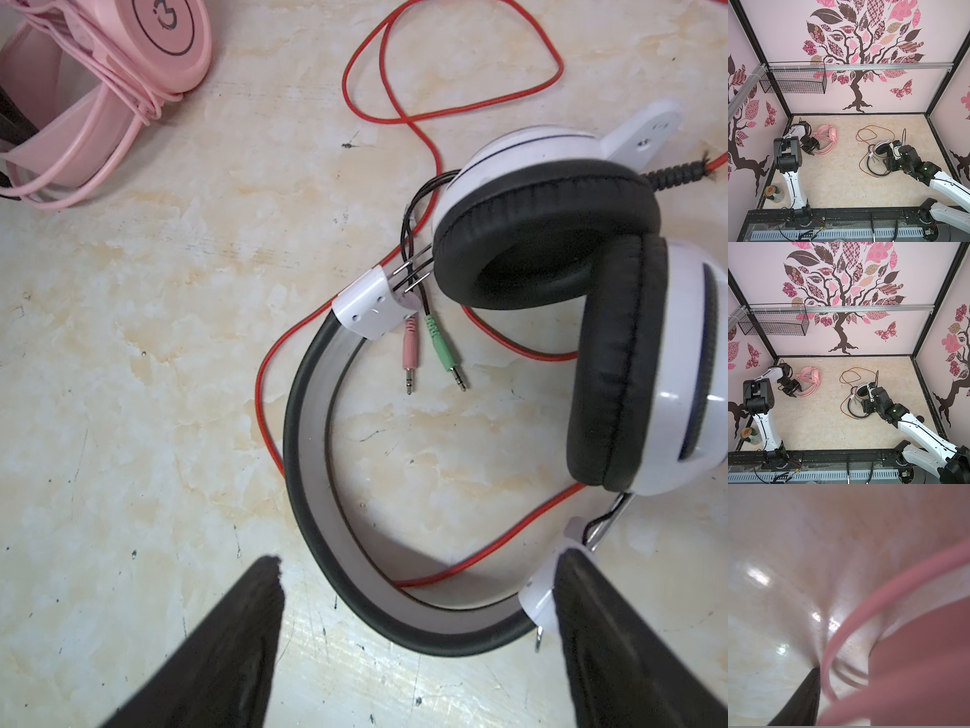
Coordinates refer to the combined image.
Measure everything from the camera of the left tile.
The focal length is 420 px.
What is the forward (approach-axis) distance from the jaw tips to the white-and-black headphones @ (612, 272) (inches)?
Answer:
3.1 in along the approach axis.
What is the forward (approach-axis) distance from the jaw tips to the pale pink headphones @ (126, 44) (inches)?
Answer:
12.0 in along the approach axis.
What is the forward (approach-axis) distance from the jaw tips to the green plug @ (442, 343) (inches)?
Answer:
6.2 in along the approach axis.
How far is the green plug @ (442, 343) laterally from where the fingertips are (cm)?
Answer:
Something like 1.8 cm to the right.
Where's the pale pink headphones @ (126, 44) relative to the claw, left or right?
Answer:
Left.
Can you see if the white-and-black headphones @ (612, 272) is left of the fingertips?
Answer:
No
